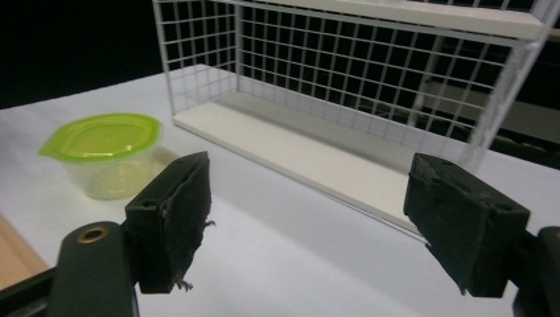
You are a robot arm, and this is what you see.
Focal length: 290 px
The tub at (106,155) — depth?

0.27 m

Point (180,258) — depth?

0.08 m

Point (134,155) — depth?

0.27 m

